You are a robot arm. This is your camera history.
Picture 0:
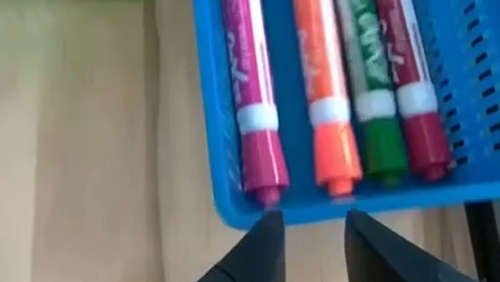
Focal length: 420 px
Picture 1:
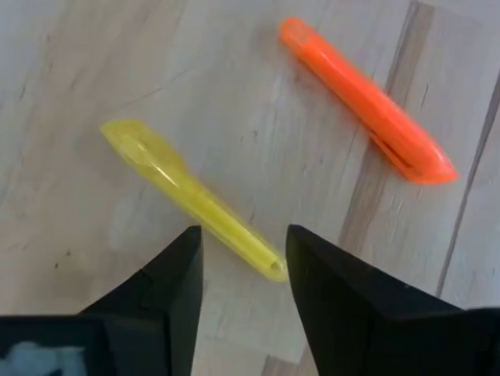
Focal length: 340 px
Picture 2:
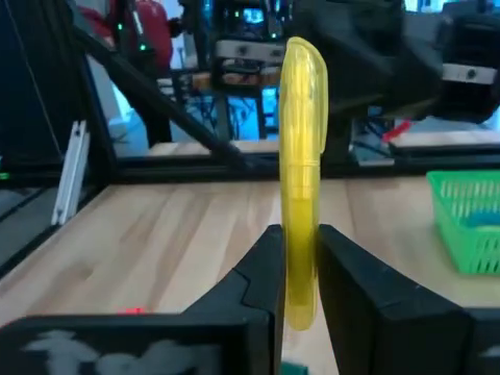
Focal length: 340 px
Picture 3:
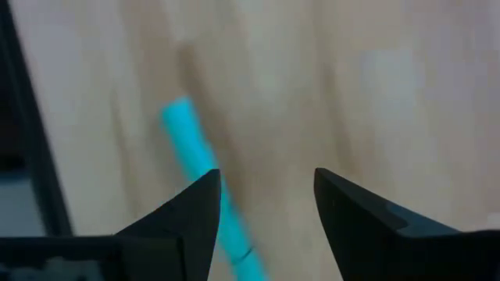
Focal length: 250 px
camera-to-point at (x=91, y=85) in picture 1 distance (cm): 12.7
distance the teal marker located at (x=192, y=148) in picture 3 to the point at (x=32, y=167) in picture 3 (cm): 10.5
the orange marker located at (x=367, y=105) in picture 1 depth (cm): 13.0
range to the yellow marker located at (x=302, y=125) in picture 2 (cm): 9.3
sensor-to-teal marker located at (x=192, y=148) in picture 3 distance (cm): 14.1
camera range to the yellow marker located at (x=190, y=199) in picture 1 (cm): 12.3
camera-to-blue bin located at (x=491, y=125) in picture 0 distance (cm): 15.5
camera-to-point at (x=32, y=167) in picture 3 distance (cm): 15.7
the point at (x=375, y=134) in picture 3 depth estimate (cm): 13.9
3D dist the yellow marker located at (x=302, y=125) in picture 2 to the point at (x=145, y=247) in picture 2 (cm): 33.9
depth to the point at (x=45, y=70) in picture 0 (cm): 19.1
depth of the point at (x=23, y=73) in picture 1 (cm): 12.5
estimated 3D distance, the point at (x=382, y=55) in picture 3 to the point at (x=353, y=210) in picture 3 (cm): 9.9
